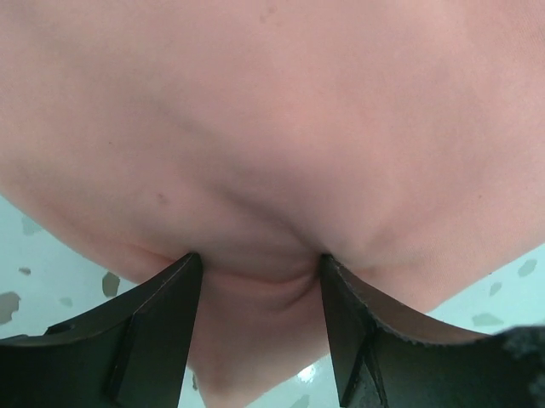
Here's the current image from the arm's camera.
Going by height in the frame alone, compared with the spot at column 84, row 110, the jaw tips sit lower.
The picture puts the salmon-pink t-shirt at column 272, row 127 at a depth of 13.8 cm.
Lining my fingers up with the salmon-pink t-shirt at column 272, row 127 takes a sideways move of 0.6 cm to the right.
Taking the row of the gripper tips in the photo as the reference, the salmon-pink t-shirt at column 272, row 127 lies above it.
